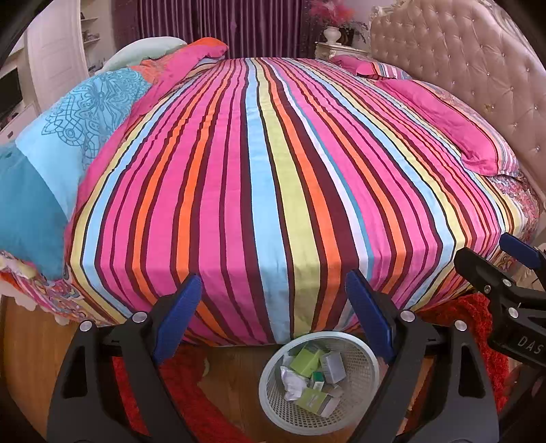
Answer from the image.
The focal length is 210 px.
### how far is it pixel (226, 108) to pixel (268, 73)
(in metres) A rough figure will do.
Approximately 0.47 metres.

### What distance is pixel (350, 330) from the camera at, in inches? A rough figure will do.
Approximately 15 inches.

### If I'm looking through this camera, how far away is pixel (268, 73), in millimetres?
Approximately 746 millimetres.

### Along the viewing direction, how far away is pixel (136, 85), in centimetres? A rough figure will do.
Approximately 44 centimetres.

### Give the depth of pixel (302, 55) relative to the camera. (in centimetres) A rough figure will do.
Approximately 206 centimetres.

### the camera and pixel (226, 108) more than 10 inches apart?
Yes.

